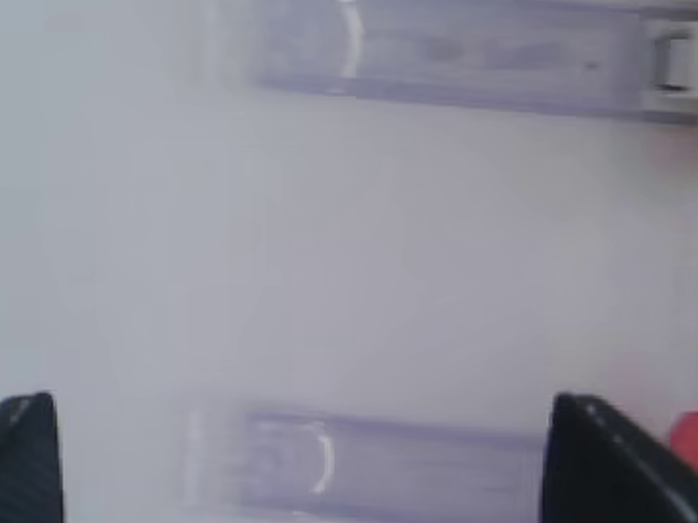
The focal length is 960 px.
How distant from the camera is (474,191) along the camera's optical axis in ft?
1.011

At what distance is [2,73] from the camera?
0.306m

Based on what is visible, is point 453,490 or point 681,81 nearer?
point 681,81

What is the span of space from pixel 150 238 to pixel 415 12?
11.2 centimetres

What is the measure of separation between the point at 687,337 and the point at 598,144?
0.067m

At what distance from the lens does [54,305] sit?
31.7cm

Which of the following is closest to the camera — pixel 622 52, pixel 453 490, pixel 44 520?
pixel 44 520

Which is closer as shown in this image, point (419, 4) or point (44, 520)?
point (44, 520)

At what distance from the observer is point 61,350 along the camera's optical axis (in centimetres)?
32.0

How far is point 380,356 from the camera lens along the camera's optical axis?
31.7 cm

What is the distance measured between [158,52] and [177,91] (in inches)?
0.55

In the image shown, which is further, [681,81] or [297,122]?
[297,122]

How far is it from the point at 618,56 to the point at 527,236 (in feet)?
0.203

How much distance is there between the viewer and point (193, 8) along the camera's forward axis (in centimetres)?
30.1

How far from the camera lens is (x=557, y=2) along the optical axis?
29.7cm

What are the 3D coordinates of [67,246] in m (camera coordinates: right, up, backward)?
(-0.093, 0.005, -0.314)

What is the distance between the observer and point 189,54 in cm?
30.4

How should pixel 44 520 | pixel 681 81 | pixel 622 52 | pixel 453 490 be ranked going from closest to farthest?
pixel 44 520 < pixel 681 81 < pixel 622 52 < pixel 453 490

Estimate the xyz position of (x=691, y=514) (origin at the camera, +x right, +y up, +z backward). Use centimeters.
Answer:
(3.1, -2.3, -9.1)

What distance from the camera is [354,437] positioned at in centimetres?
32.1

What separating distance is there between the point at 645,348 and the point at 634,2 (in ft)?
0.354

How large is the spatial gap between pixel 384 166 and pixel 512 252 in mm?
49

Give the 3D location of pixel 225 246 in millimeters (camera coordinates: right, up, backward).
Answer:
(-41, 5, -313)
